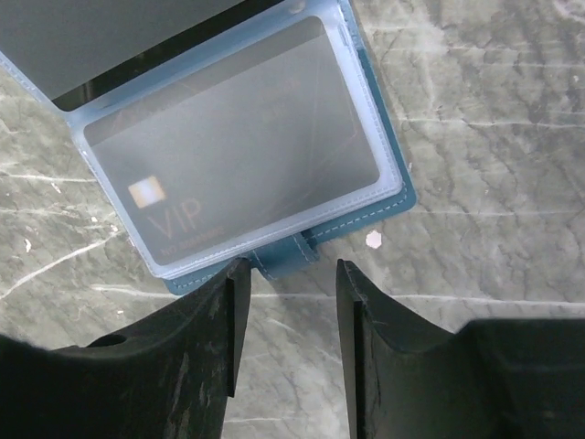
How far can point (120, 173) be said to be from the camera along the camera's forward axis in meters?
0.136

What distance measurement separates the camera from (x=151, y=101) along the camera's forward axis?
5.06 inches

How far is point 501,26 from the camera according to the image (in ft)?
0.402

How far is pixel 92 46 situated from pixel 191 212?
0.058 m

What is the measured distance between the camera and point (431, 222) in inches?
5.98

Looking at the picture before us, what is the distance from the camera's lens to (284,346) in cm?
18.1

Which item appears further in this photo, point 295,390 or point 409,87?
point 295,390

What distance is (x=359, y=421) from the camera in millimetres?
86

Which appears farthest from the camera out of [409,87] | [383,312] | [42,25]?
[409,87]

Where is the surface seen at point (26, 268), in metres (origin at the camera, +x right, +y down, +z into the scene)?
(-0.113, 0.021, 0.171)

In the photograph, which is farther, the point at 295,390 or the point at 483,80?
the point at 295,390

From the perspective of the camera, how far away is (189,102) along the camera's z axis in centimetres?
12.8

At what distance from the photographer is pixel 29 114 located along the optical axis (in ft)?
0.472

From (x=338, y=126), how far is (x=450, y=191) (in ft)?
0.170

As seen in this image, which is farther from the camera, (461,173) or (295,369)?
(295,369)

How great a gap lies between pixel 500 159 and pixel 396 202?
0.133 ft

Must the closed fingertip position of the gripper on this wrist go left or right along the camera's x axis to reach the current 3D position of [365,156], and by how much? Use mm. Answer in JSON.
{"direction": "right", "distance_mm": 24}

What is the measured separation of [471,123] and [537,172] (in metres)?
0.033

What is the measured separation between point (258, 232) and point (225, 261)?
0.060 ft

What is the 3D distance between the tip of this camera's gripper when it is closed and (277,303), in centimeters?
2.9

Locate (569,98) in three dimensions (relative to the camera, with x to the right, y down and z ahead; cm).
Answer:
(9.4, -4.1, 13.0)

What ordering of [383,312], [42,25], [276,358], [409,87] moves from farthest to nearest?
1. [276,358]
2. [409,87]
3. [42,25]
4. [383,312]

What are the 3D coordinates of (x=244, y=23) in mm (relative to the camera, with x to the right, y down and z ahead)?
(-14, -59, 119)

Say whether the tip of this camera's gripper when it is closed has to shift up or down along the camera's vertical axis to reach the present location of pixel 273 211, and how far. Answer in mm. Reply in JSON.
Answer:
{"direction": "up", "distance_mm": 21}

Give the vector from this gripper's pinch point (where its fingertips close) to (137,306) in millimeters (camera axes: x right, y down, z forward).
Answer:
(-68, 20, 27)

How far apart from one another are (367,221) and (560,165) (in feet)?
0.239

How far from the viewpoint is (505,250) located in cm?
15.5
